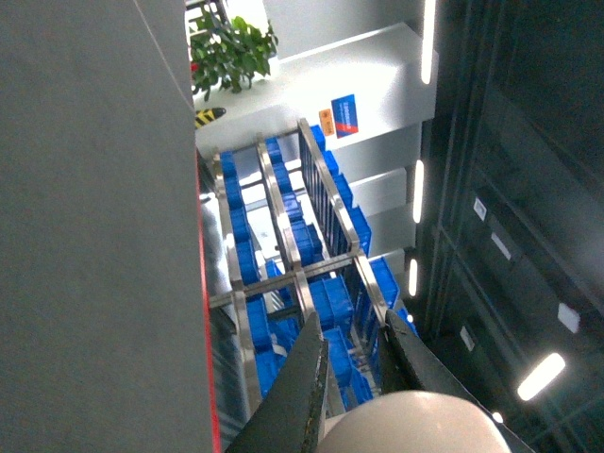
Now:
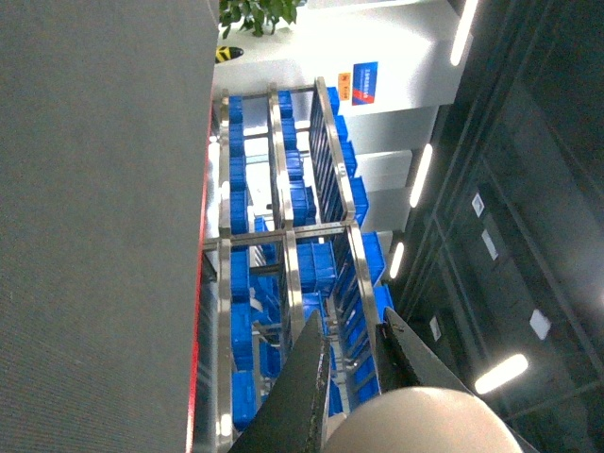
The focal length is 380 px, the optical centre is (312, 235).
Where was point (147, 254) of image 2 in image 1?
[156, 348]
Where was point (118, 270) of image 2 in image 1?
[131, 373]
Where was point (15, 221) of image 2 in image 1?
[38, 365]
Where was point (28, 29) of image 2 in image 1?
[30, 204]
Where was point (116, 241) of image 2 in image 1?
[125, 348]
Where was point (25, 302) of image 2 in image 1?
[55, 431]
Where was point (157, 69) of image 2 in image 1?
[141, 178]
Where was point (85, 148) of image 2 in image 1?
[87, 279]
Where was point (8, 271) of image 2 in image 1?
[38, 410]
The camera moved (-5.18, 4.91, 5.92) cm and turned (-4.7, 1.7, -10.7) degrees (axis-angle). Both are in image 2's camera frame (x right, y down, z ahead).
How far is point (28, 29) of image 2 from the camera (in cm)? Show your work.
In image 1: (30, 204)
Lens distortion: small
Without the rotation = (30, 204) rotated by (4.7, -1.7, 10.7) degrees = (22, 116)
Shift in y = 116 − 29 = 87 px
Pixels from centre = 116 − 235 = -119 px
Depth = (focal length × move down − pixels from centre × move ahead) ÷ shift = (380 × 4.91 − (-119) × 5.92) ÷ 87 = (1865.8 − (-704.48)) ÷ 87 = 2570.28 ÷ 87 = 29.5 cm
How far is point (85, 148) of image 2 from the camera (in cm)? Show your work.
In image 1: (87, 279)
Lens distortion: small
Without the rotation = (87, 279) rotated by (4.7, -1.7, 10.7) degrees = (70, 204)
Shift in y = 204 − 148 = 56 px
Pixels from centre = 204 − 235 = -31 px
Depth = (focal length × move down − pixels from centre × move ahead) ÷ shift = (380 × 4.91 − (-31) × 5.92) ÷ 56 = (1865.8 − (-183.52)) ÷ 56 = 2049.32 ÷ 56 = 36.6 cm
